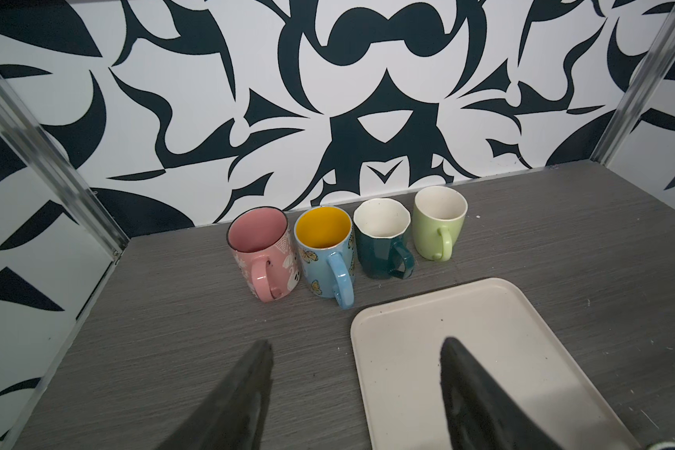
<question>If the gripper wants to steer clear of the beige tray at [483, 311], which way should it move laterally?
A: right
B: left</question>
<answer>B: left</answer>
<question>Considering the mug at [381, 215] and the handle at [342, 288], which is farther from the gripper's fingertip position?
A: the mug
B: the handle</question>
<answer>A: the mug</answer>
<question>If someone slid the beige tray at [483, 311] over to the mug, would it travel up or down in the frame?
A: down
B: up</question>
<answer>B: up</answer>
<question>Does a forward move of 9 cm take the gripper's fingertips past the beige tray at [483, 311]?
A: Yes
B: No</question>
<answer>B: No</answer>
